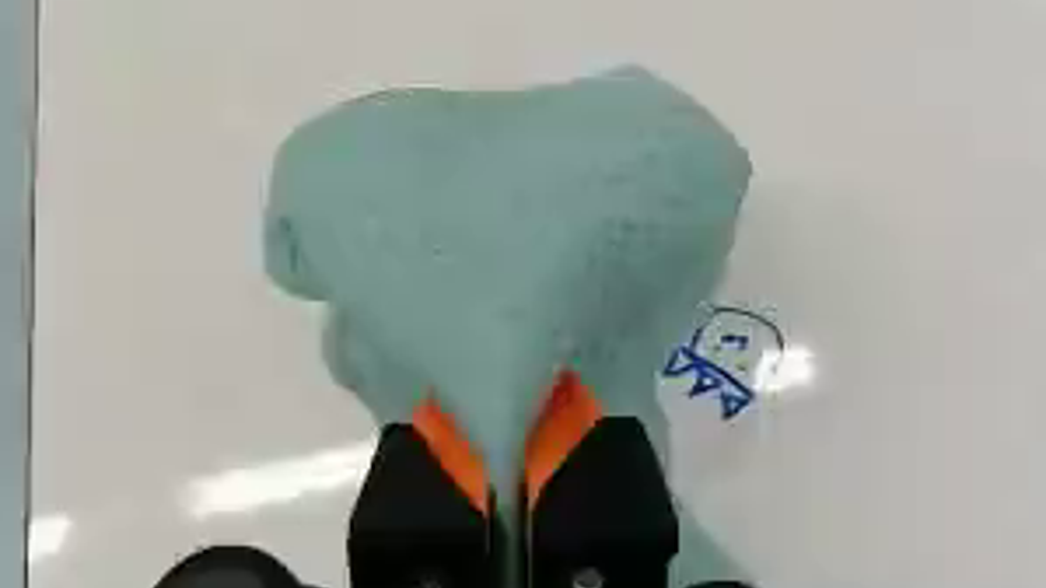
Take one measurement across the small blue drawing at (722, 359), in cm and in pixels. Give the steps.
Real size: about 3.7 cm
Edges: (703, 392), (752, 311)
Apparent size = sqrt((752 - 703)^2 + (392 - 311)^2) = 95 px
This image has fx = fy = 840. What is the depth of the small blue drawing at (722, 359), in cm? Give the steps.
Depth = focal length * real size / apparent size = 840 * 3.7 / 95 = 32.7 cm
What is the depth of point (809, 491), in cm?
30.3
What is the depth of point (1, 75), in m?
1.663
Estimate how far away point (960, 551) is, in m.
0.283
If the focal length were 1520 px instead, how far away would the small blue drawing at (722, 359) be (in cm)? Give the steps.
Depth = focal length * real size / apparent size = 1520 * 3.7 / 95 = 59.2 cm
